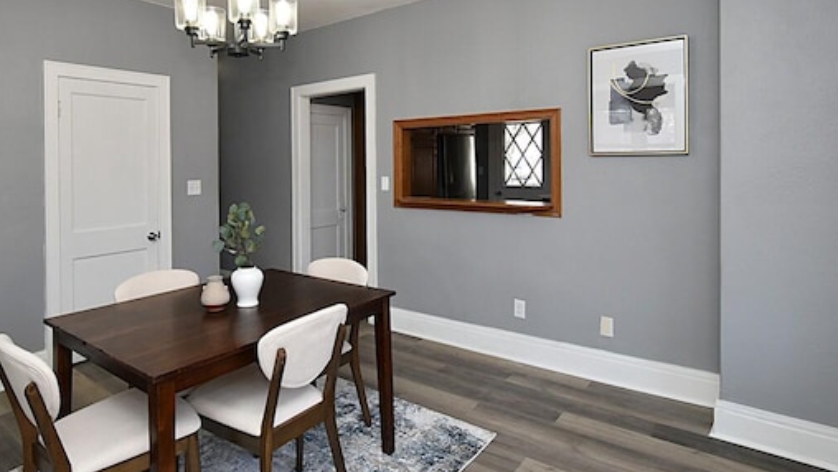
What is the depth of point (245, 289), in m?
2.262
